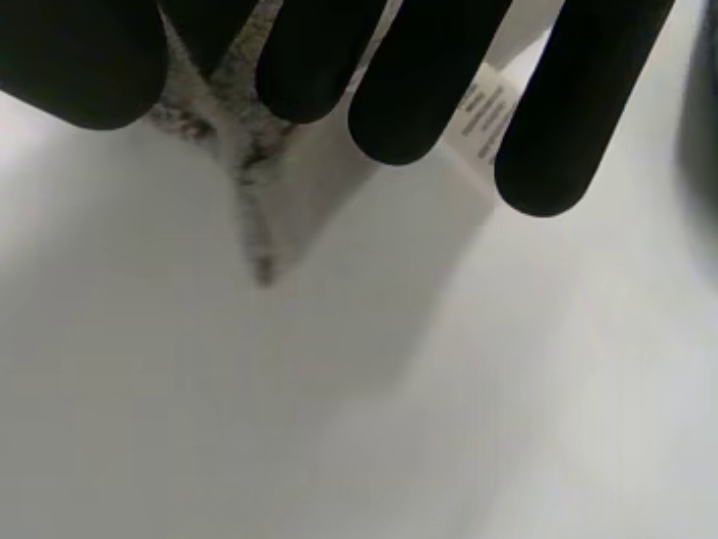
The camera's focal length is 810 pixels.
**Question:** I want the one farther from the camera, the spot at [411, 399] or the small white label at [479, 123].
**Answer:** The small white label at [479, 123].

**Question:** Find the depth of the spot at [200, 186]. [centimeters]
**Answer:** ~17.9 cm.

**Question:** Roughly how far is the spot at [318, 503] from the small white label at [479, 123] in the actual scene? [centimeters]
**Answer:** ~11.0 cm.

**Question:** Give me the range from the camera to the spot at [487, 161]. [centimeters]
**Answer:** ~22.1 cm.

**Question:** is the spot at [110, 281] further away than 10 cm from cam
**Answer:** Yes.

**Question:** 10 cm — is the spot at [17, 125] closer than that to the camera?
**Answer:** No.

